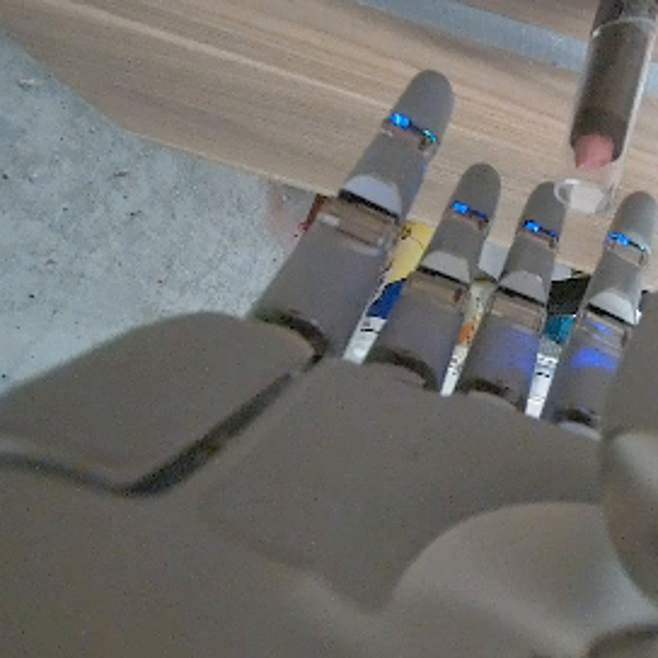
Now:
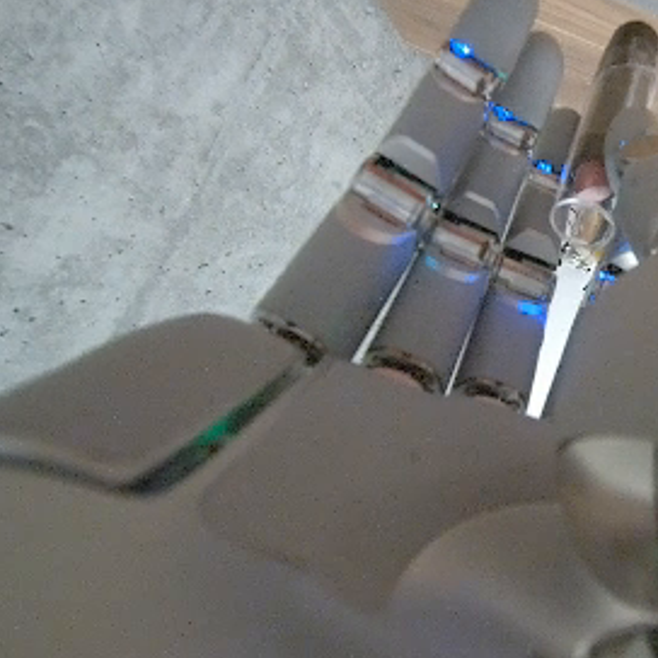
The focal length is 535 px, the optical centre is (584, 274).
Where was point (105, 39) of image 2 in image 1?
out of view
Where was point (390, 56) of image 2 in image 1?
[101, 154]
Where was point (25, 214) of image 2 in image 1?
out of view
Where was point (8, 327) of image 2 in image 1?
out of view
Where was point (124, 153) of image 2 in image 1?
out of view
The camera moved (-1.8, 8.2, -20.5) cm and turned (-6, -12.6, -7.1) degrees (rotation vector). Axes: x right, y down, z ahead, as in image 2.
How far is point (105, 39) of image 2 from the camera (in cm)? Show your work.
Same point in image 1: out of view, so can't triangulate
Depth ~ 37.4 cm
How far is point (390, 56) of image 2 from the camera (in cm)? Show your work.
Same point in image 1: (101, 154)
Lens distortion: small, but non-square pixels can throw off triangulation
Depth ~ 68.2 cm
